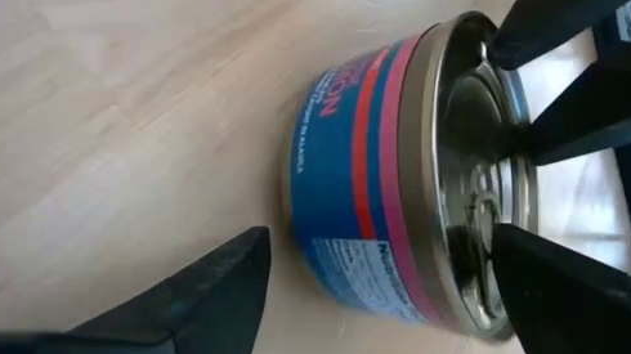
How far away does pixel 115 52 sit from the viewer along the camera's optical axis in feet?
0.282

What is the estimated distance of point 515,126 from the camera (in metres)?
0.137

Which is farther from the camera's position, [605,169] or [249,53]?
[605,169]

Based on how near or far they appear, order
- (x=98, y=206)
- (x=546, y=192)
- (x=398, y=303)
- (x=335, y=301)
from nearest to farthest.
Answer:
(x=98, y=206)
(x=398, y=303)
(x=335, y=301)
(x=546, y=192)

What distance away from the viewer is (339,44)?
0.132m

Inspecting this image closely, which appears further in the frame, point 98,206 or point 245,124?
point 245,124

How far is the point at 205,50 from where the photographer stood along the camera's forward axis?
10.0 cm

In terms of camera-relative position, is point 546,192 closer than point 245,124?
No

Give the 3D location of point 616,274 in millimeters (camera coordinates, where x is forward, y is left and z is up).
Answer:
(74, -56, -18)

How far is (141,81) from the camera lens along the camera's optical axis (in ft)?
0.293

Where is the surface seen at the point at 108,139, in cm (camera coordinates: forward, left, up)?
(8.4, 4.1, 0.7)

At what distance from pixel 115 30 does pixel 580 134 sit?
14.2 centimetres

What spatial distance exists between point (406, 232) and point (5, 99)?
7.9cm

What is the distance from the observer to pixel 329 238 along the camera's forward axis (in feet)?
0.348

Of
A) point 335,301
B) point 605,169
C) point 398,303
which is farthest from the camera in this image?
point 605,169

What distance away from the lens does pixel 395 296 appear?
0.103 m

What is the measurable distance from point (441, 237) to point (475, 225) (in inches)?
0.89

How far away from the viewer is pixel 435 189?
0.087 meters

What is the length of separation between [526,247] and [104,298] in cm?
8.7

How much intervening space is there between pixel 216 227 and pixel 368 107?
0.151ft

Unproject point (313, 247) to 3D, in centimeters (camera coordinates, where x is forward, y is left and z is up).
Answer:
(11.1, 0.0, -1.9)

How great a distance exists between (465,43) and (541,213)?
18.8cm

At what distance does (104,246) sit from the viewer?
0.274ft
